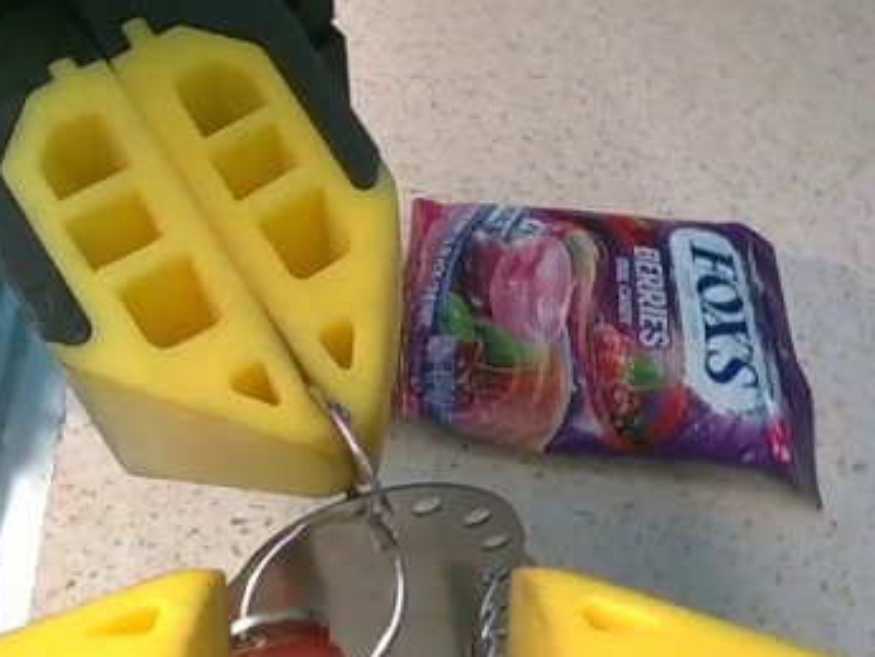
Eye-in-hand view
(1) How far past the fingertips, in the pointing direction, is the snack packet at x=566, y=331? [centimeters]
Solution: 25.8 cm.
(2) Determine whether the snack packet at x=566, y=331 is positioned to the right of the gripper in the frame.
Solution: Yes.
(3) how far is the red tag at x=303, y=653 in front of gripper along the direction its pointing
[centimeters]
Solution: 1.9 cm.
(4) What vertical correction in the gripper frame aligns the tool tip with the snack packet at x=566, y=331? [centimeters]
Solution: Down: 12.2 cm.
